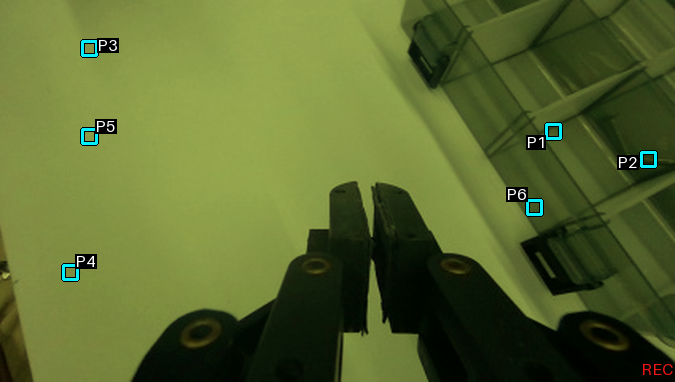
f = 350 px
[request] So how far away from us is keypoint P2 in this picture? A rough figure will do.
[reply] 17 centimetres
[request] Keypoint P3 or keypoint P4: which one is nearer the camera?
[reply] Keypoint P4
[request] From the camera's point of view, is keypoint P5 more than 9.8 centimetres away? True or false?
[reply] True
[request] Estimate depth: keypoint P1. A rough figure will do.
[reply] 19 centimetres
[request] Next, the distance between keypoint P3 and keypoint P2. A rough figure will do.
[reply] 30 centimetres
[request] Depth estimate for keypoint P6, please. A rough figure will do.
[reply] 16 centimetres
